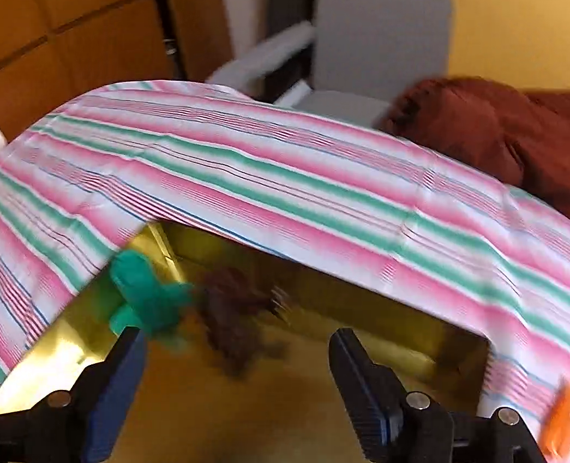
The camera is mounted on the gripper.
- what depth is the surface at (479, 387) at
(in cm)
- 15.5 centimetres
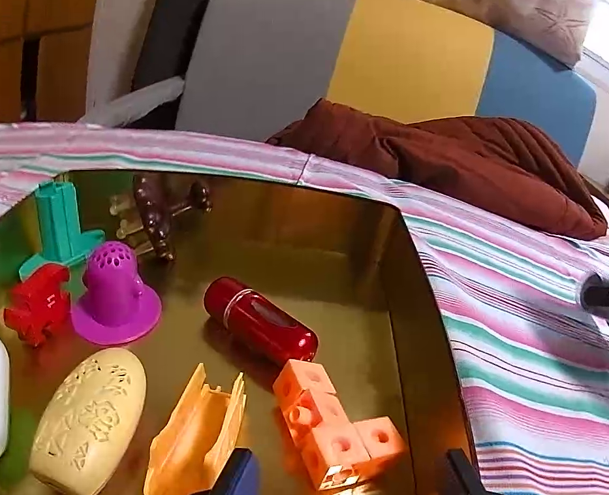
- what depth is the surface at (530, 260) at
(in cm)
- 43.1 centimetres
